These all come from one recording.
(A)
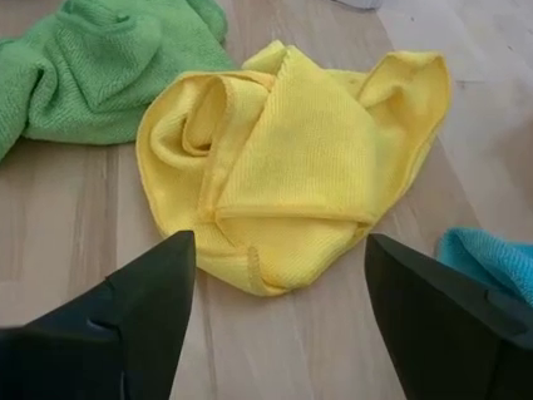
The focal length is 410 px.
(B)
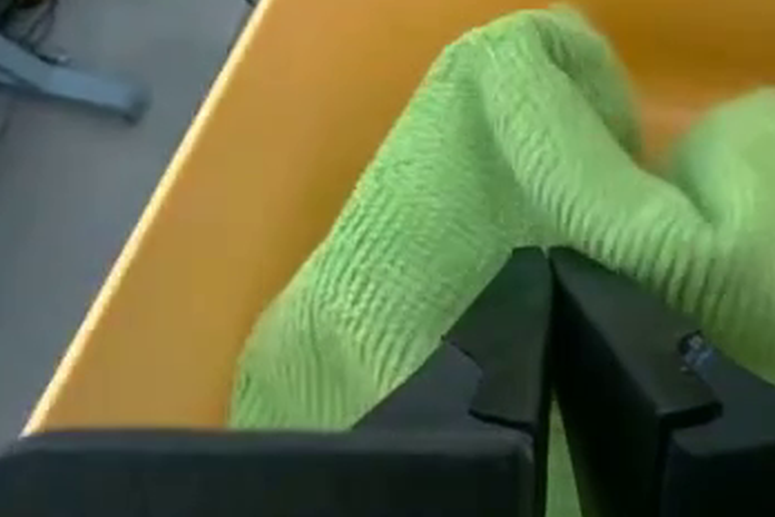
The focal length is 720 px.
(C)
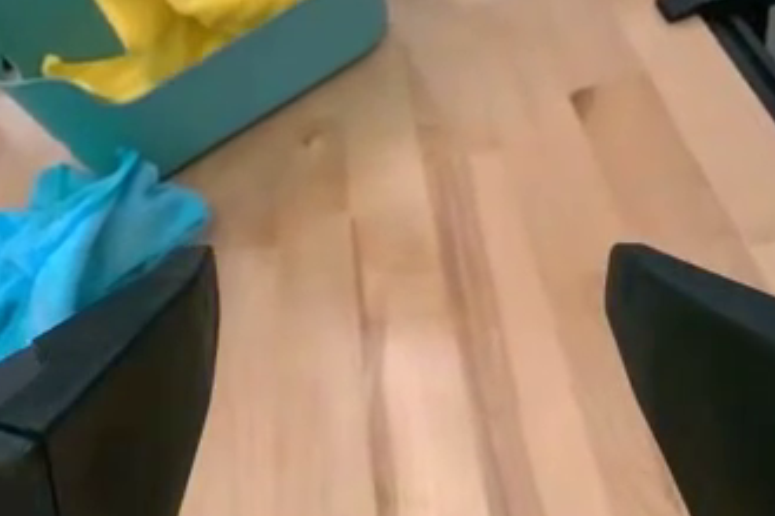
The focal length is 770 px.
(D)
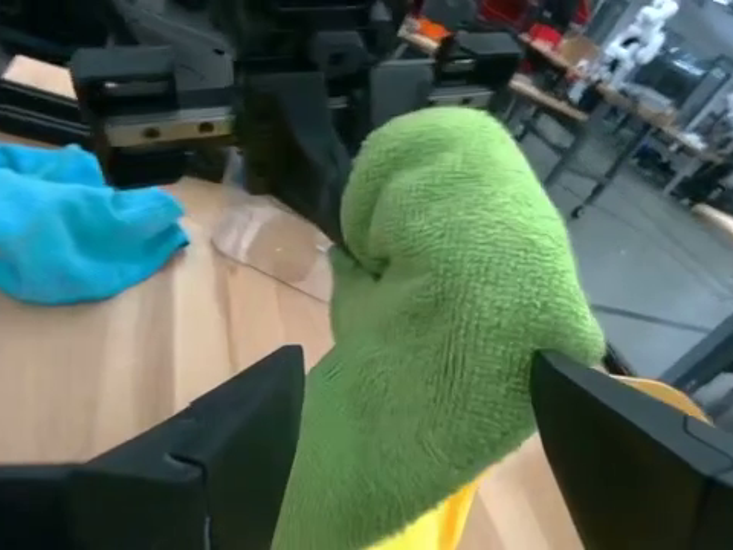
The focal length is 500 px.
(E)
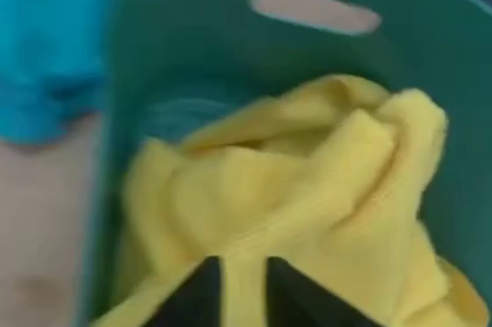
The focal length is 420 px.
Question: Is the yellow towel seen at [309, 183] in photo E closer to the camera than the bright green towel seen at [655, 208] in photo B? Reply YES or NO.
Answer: NO

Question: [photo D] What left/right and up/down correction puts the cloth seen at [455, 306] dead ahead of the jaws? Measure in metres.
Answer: right: 0.008 m and up: 0.009 m

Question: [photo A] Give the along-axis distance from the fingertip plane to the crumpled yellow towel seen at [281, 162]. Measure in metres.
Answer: 0.111 m

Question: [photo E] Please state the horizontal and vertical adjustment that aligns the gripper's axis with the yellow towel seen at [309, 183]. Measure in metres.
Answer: right: 0.026 m and up: 0.006 m

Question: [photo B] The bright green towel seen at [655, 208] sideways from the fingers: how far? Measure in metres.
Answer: right: 0.015 m

